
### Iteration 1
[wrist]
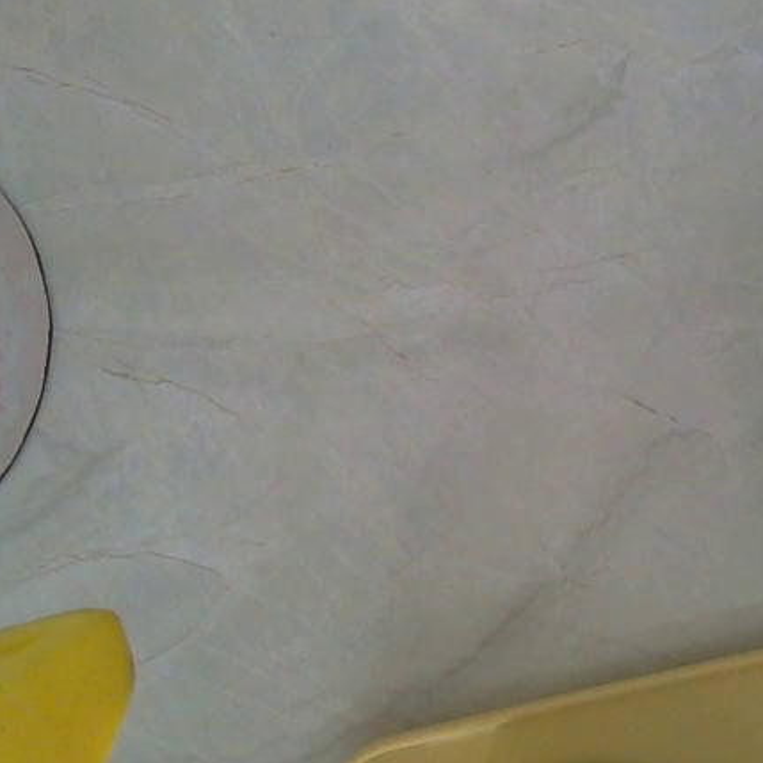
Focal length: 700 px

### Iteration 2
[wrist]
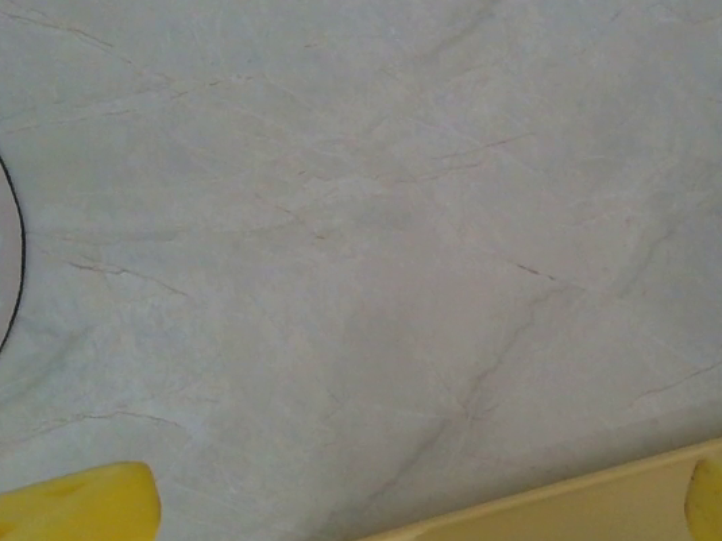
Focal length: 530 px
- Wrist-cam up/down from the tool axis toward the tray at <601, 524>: down
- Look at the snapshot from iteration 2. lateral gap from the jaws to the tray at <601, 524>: right by 3.0 inches
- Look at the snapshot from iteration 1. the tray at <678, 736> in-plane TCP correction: right by 2.7 inches, down by 5.4 inches
